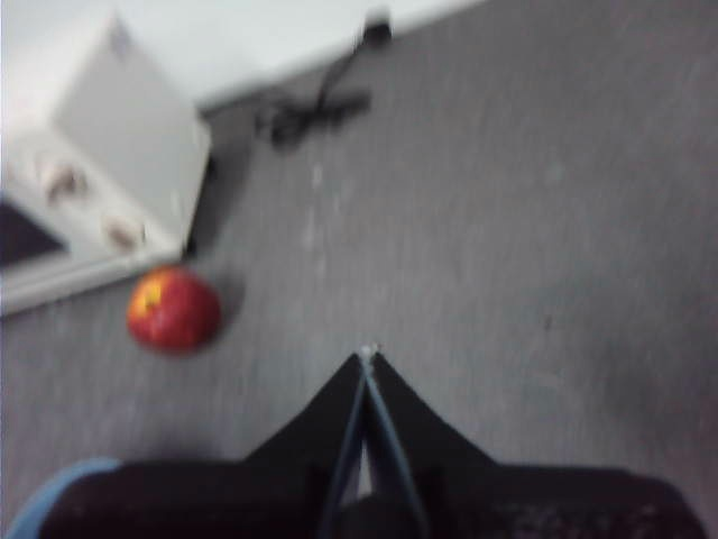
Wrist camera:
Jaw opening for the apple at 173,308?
8.0 cm
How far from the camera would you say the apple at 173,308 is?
42.1 cm
